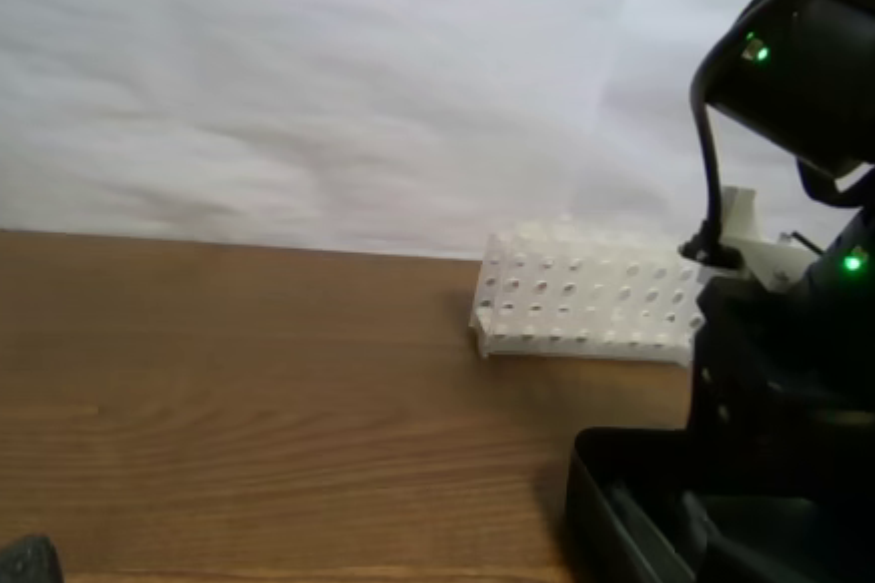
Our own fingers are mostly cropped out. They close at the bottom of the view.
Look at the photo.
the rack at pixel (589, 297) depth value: 485mm.
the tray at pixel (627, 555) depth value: 289mm.
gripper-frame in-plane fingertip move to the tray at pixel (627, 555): 109mm right, 140mm down.
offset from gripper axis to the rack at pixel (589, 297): 151mm right, 113mm down.
